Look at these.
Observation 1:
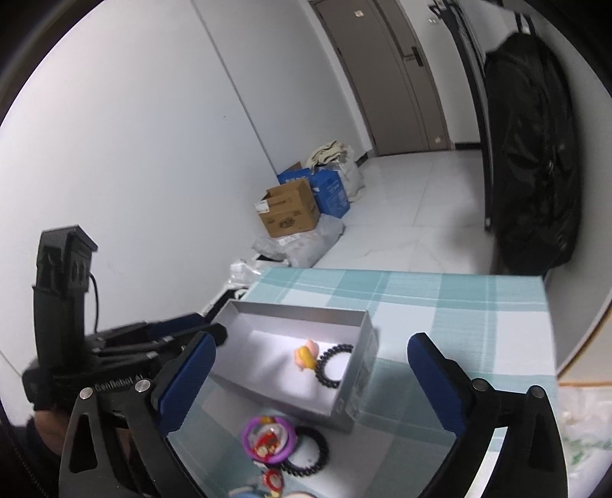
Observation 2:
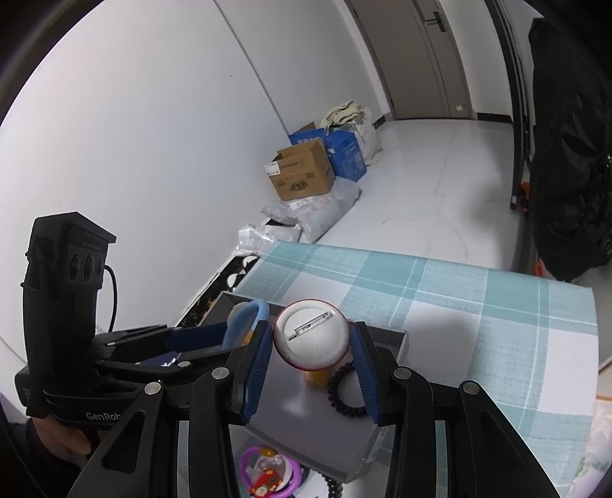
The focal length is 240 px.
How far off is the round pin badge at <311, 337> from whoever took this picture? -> 12.0 cm
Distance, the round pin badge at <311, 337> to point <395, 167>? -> 138.2 cm
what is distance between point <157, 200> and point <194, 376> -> 90.8 cm
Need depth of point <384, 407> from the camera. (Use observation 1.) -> 17.4 cm
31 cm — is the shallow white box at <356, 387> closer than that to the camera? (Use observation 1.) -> yes
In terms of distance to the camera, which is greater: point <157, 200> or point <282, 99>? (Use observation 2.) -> point <282, 99>
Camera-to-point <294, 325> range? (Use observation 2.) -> 12.3 cm
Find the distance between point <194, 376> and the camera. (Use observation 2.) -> 10.0 cm
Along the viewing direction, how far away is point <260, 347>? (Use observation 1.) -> 28.6 cm
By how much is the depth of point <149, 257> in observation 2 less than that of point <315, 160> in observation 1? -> 58.1 cm
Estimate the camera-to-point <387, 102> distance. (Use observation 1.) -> 181.5 cm
